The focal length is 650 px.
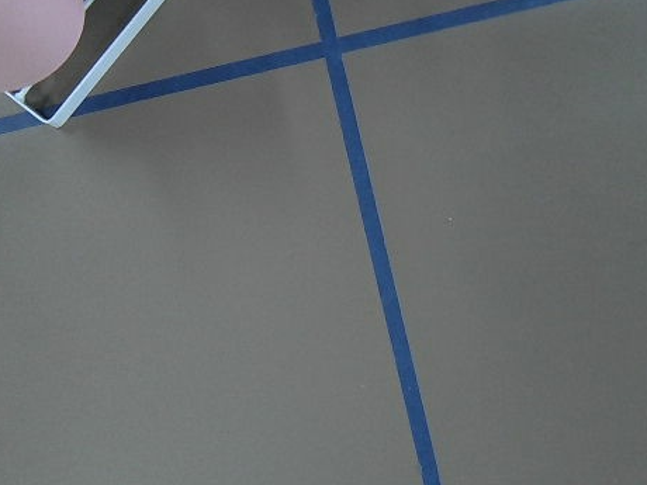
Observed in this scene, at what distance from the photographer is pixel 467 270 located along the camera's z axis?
38.2 centimetres

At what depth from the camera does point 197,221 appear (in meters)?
0.387

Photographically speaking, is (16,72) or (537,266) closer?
(16,72)

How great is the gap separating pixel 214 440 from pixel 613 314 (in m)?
0.244

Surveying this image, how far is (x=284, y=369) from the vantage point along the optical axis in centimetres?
38.4

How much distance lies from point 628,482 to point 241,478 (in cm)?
22.3

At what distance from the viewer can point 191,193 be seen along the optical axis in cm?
38.8

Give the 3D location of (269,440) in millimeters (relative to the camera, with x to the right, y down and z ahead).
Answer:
(-32, 116, 383)

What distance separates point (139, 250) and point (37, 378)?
0.097m

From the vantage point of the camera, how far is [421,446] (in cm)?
38.0

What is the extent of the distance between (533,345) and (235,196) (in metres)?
0.195

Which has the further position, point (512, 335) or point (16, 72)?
point (512, 335)

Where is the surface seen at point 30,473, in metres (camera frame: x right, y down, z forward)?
(-0.174, 0.137, 0.386)

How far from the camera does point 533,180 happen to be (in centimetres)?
38.2

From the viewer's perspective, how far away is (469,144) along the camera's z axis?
15.12 inches

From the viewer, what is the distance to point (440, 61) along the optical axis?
0.386 m

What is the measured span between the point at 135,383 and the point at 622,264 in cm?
29.2

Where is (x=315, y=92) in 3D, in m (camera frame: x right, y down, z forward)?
(-0.005, -0.089, 0.388)

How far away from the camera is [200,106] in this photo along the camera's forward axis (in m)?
0.389

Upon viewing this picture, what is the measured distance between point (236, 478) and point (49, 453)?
0.368 feet
